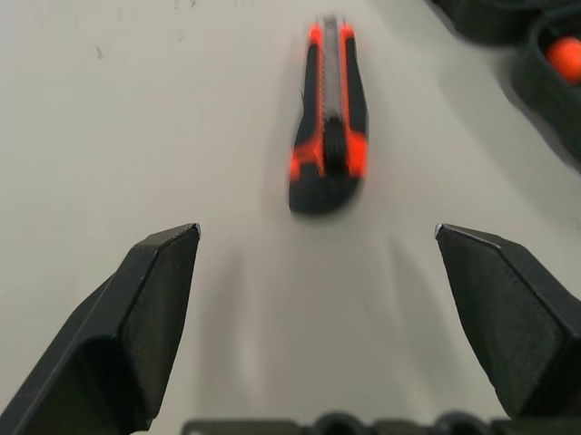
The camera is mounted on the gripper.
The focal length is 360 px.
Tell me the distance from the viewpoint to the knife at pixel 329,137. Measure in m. About 0.165 metres from the camera.
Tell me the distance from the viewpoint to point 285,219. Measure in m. About 0.166 metres from the camera.
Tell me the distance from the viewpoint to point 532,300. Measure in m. About 0.064 metres from the camera.
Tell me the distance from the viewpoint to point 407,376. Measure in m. About 0.132 metres from the camera.
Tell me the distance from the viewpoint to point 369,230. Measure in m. About 0.162 metres from the camera.
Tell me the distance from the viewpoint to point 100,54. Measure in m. About 0.228 metres from the camera.
